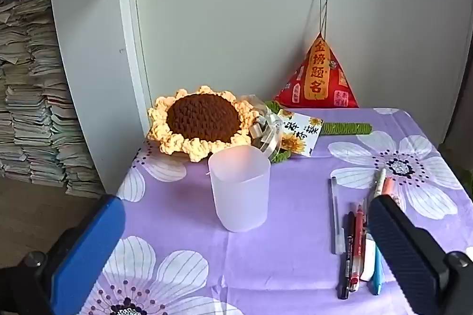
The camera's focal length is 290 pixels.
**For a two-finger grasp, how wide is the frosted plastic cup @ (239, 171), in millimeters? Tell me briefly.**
Something like 70 mm.

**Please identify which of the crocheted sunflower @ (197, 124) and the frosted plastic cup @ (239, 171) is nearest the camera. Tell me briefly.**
That would be the frosted plastic cup.

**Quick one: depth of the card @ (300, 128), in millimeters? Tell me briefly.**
Maybe 538 mm.

